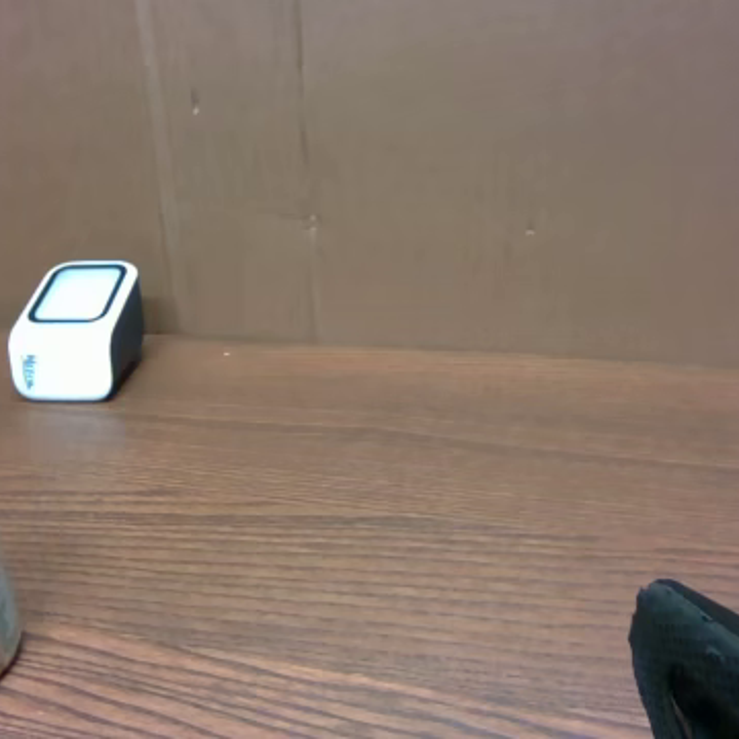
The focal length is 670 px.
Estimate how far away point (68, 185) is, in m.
0.662
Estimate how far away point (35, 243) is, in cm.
70.3
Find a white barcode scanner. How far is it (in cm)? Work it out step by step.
Location: (79, 331)
Edges: (13, 330), (142, 330)
Size in the image = 142 − 13 = 129 px
Physical size ≈ 11.0 cm
Distance = focal length × physical size ÷ size in the image = 670 × 11.0 ÷ 129 = 57.1 cm
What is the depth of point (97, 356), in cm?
54.6
